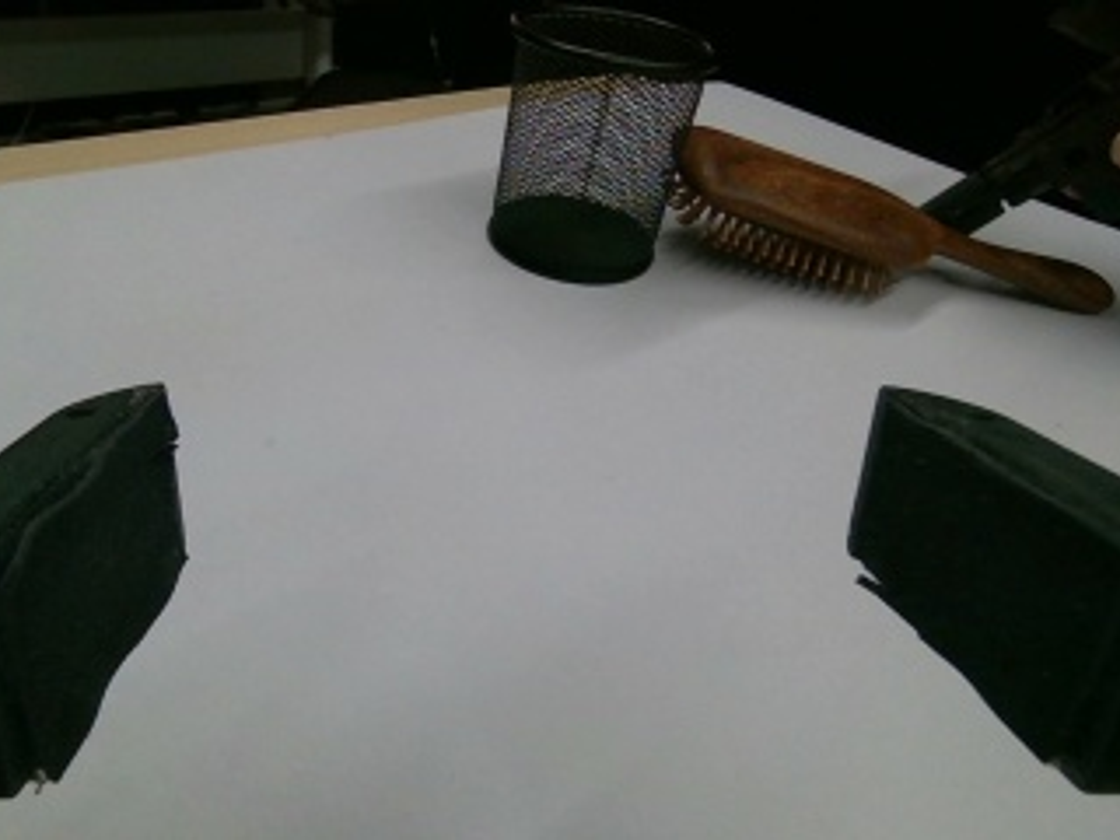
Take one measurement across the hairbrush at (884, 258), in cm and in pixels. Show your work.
Real span ≈ 4.7 cm
Edges: (871, 296), (905, 200)
Span in the image = √((905 - 871)² + (296 - 200)²) = 102 px
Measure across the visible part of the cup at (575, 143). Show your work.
Real span ≈ 7.3 cm
Edges: (507, 136), (674, 154)
Span in the image = √((674 - 507)² + (154 - 136)²) = 168 px
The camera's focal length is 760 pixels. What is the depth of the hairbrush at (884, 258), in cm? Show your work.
Distance = focal length · real span / span in the image = 760 · 4.7 / 102 = 35.0 cm
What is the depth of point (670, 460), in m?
0.27
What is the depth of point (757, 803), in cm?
17.5
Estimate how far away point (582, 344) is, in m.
0.31
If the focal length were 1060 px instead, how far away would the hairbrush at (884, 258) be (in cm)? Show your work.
Distance = focal length · real span / span in the image = 1060 · 4.7 / 102 = 48.8 cm
